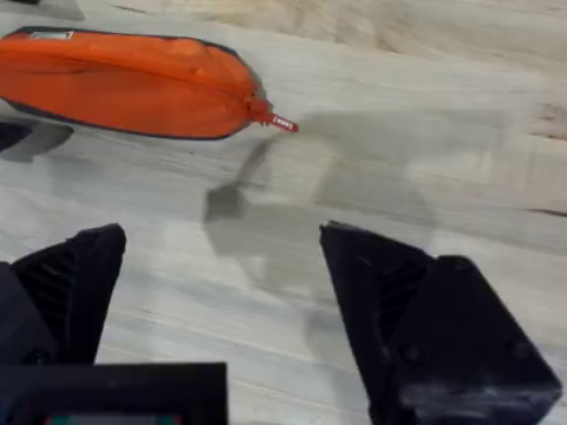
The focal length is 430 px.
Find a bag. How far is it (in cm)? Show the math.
Location: (145, 84)
Opposite edges: (124, 130), (131, 35)
Apparent size = sqrt((131 - 124)^2 + (130 - 35)^2) = 95 px
True size: about 7.3 cm
Depth = focal length * true size / apparent size = 430 * 7.3 / 95 = 33.0 cm
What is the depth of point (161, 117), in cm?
33.3
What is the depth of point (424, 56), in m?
0.35
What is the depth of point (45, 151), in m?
0.41
